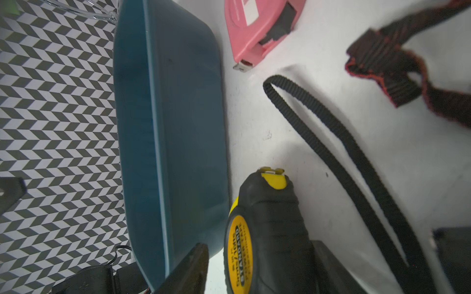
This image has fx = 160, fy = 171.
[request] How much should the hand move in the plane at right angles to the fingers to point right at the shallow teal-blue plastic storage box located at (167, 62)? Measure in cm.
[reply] left 5.1 cm, then up 8.9 cm
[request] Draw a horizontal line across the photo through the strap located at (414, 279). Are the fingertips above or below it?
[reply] above
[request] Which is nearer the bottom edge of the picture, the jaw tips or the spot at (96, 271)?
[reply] the spot at (96, 271)
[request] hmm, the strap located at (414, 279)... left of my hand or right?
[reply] right
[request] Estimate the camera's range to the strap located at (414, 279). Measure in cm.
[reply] approximately 7.0 cm
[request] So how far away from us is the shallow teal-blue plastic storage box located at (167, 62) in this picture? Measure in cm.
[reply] approximately 10.5 cm
